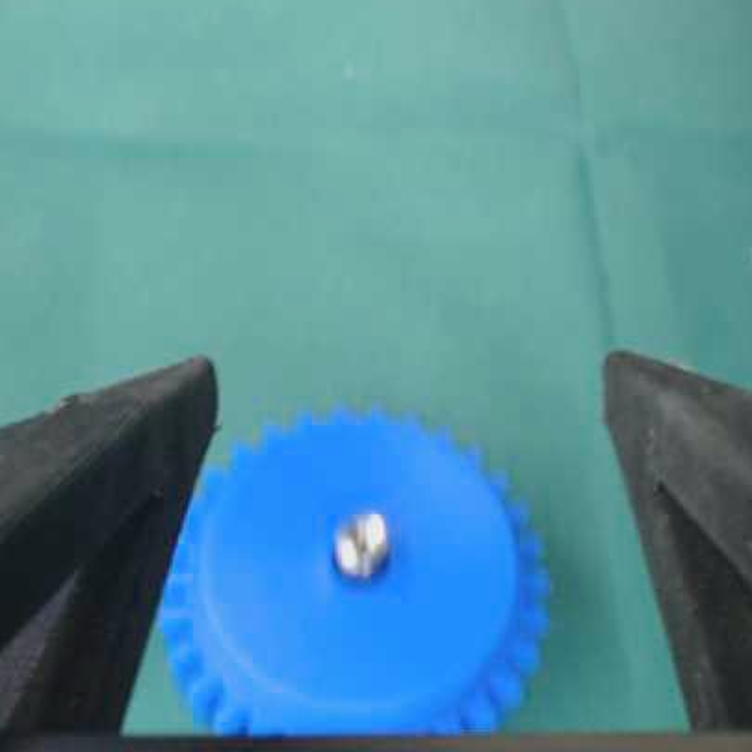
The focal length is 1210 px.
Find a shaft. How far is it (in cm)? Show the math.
Pixel: (361, 546)
Opposite edges: (362, 513), (362, 580)
Span in the image = 580 - 513 = 67 px
True span: about 1.5 cm
Distance = focal length * true span / span in the image = 1210 * 1.5 / 67 = 27.1 cm
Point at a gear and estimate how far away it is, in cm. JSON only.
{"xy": [273, 613], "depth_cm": 25.5}
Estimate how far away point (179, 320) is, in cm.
33.4
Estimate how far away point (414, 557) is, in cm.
26.4
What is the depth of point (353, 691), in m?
0.248
